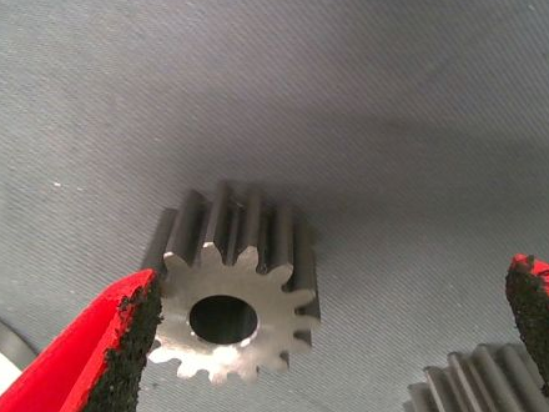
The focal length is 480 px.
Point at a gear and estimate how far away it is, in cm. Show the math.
Position in the image: (241, 310)
Endpoints: (228, 188), (236, 372)
Apparent size = √((236 − 228)² + (372 − 188)²) = 184 px
Actual size ≈ 4.3 cm
Depth = focal length × actual size ÷ apparent size = 480 × 4.3 ÷ 184 = 11.2 cm
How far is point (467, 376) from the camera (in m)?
0.16
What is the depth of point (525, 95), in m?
0.12
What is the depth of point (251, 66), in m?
0.11
